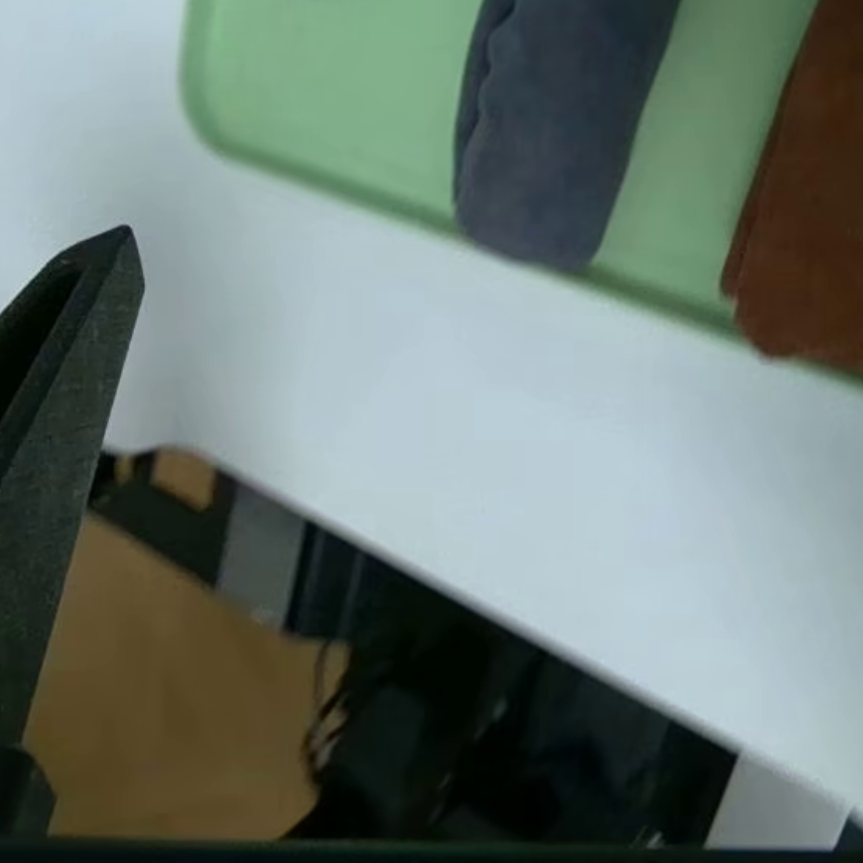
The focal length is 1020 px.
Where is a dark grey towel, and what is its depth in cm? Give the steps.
Location: (580, 5)
Endpoints: (479, 15), (655, 72)
Size in the image = sqrt((655 - 479)^2 + (72 - 15)^2) = 185 px
Real size ≈ 5.8 cm
Distance from the camera = focal length * real size / size in the image = 1020 * 5.8 / 185 = 32.0 cm
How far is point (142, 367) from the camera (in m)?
0.48
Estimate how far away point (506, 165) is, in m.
0.32
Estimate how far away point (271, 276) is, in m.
0.43
